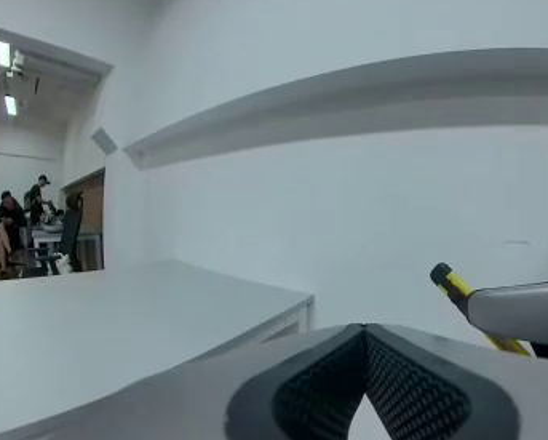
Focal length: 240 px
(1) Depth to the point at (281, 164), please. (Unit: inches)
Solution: 36.8 inches
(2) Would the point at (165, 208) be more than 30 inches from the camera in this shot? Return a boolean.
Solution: true
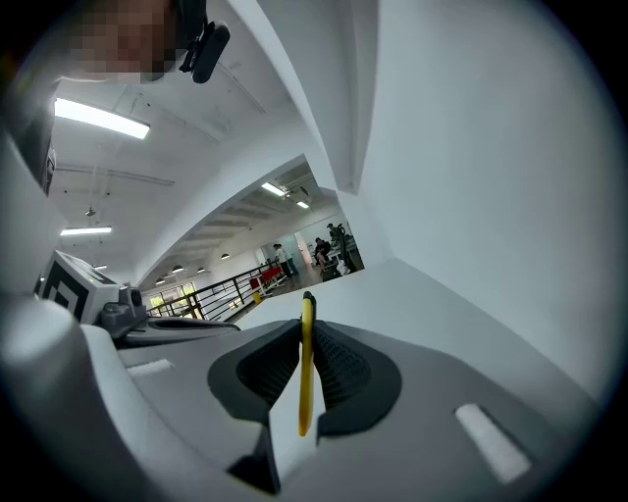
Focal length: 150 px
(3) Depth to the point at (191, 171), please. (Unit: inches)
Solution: 76.8 inches
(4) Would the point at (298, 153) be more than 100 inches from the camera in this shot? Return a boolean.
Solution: false
